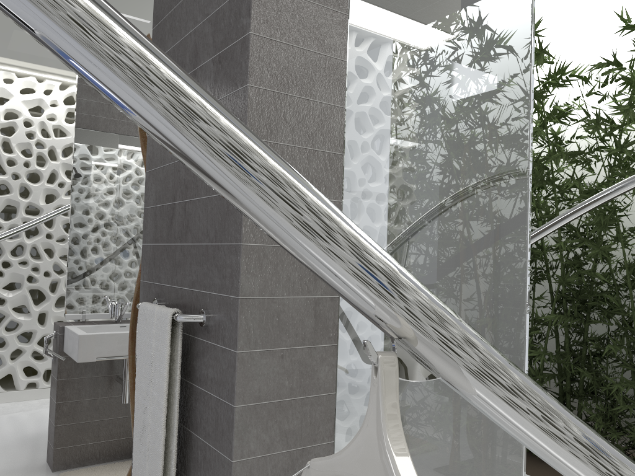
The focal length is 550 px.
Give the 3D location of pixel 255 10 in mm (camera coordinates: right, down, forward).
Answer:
(-157, -578, 1395)

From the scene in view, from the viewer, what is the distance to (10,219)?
6.18 metres

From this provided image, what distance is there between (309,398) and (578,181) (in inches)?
126

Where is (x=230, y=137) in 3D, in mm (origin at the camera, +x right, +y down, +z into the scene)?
(-70, -80, 441)

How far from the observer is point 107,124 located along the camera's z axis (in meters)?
3.52

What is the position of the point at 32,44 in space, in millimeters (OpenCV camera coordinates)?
(-2558, -1734, 4937)

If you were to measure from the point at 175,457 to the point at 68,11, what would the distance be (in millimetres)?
1370

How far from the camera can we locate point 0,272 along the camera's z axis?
613 centimetres

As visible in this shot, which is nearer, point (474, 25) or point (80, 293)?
point (474, 25)

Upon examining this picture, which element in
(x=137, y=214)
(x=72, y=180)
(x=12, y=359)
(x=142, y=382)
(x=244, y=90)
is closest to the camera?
(x=244, y=90)

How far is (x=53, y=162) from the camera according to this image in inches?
213

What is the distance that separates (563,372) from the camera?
4.50 metres

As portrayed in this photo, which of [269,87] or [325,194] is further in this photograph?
[325,194]

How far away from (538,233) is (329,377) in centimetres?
187

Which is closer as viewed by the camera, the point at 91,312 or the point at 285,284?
the point at 285,284

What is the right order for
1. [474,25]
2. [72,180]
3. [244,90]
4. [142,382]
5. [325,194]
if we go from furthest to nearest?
[72,180]
[474,25]
[142,382]
[325,194]
[244,90]

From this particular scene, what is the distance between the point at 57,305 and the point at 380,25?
5043 millimetres

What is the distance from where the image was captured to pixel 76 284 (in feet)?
11.2

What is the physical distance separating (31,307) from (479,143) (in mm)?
4822

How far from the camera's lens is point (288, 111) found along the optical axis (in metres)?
1.45

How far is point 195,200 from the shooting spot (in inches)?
63.8

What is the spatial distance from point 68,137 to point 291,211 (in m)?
5.67

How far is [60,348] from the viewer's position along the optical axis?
10.6 ft
